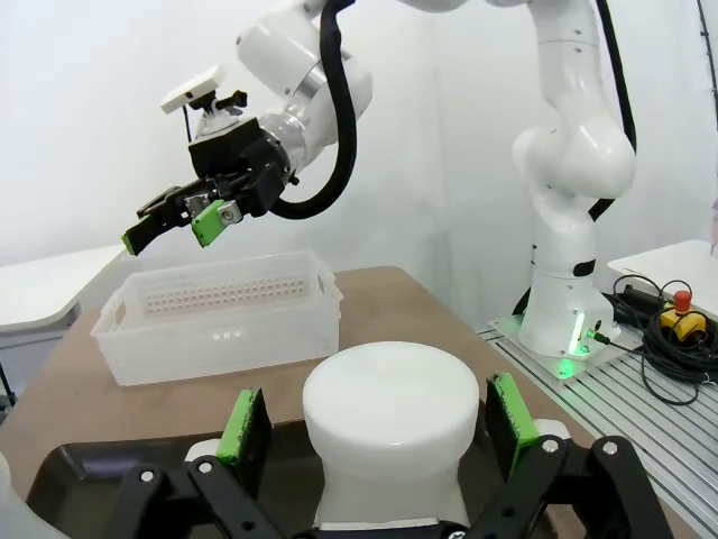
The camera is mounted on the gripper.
**Question:** From the camera's point of view, is the spot at pixel (485, 265) more than 3.5 m away? Yes or no?
**Answer:** no

**Question:** Which is farther from the spot the photo was taken from, the spot at pixel (635, 466) or the spot at pixel (484, 250)?
**Answer:** the spot at pixel (484, 250)

**Question:** Determine whether the spot at pixel (337, 262) is located at a distance greater than 0.66 m from the camera. Yes or no?
**Answer:** yes

**Question:** Does the spot at pixel (674, 240) or the spot at pixel (141, 49) sit farther from the camera?
**Answer:** the spot at pixel (674, 240)

**Question:** Judging from the image, how far is the spot at pixel (485, 265) from the spot at pixel (635, 466)? I need it in m.
**Answer:** 1.59 m

**Question:** Camera-to-spot at pixel (541, 434) range? I need it in m.
**Answer:** 0.10 m

**Question:** From the spot at pixel (541, 434), how far is the spot at pixel (141, 49)? I need it in m.
**Answer:** 1.42 m

